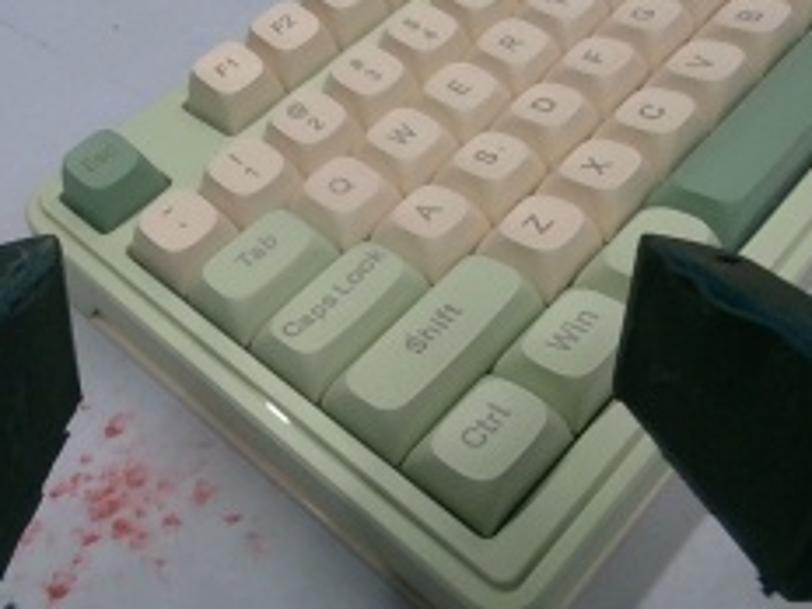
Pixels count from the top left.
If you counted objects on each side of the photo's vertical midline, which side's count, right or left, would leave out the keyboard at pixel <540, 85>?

Left

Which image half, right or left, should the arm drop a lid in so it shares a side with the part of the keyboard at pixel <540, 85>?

Right

